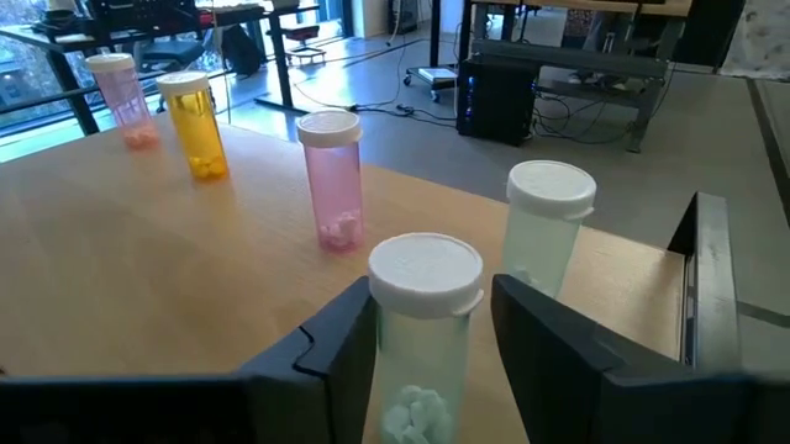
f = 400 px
If you swept your eyes down from the top edge of the picture, which of the white cap at (424, 264) or the pink bottle at (330, 130) would you come to first?
Answer:
The pink bottle.
Cropping in from just one edge, from which edge, bottom or top, would the white cap at (424, 264) survive longer than the pink bottle at (330, 130)?
Answer:
Top.
